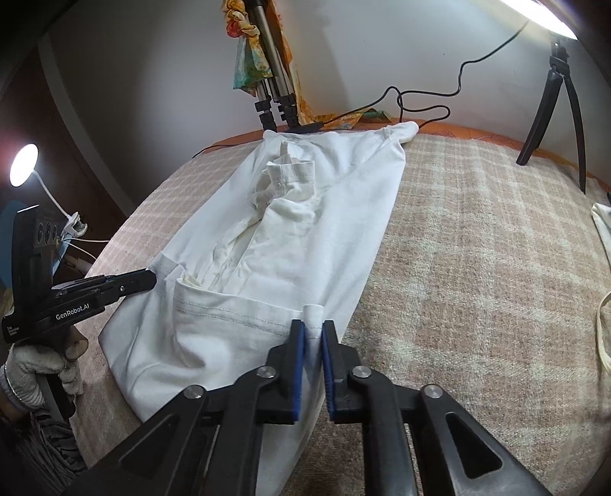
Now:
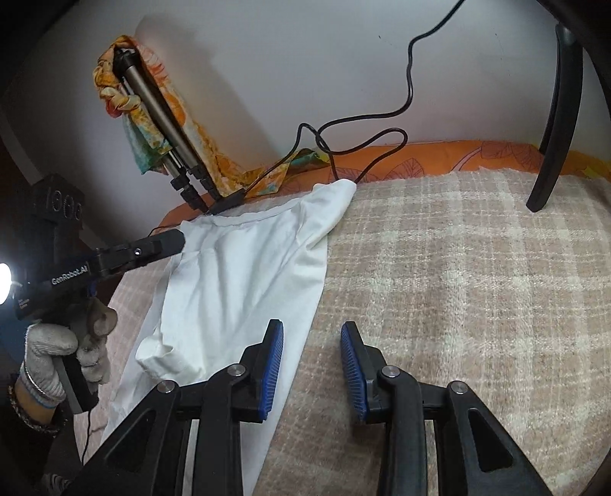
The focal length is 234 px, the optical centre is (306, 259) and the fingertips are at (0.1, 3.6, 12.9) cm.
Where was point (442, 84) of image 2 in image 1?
[476, 91]
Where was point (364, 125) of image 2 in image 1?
[427, 98]
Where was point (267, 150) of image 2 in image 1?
[341, 103]
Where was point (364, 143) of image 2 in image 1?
[424, 109]
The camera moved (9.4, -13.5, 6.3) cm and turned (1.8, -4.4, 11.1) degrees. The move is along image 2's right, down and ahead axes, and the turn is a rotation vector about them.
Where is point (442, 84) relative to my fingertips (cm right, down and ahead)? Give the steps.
Same point in image 1: (476, 91)
Lens distortion: too large to triangulate
Depth by eye: about 15.3 cm
Right of the camera: about 13.6 cm
Down from the camera: about -17.5 cm
Offset = (right, down, depth) - fingertips = (13.6, -17.5, 15.3) - (0.1, 3.6, 12.9) = (13.5, -21.1, 2.4) cm
If I closed now, would that point be between the fingertips? no
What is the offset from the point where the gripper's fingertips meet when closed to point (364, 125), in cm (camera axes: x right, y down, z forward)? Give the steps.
Same point in image 1: (427, 98)
Lens distortion: too large to triangulate
Depth by eye: about 23.2 cm
Right of the camera: about 6.7 cm
Down from the camera: about -15.5 cm
Offset = (right, down, depth) - fingertips = (6.7, -15.5, 23.2) - (0.1, 3.6, 12.9) = (6.6, -19.1, 10.3) cm
If I closed now, would that point be between the fingertips? no
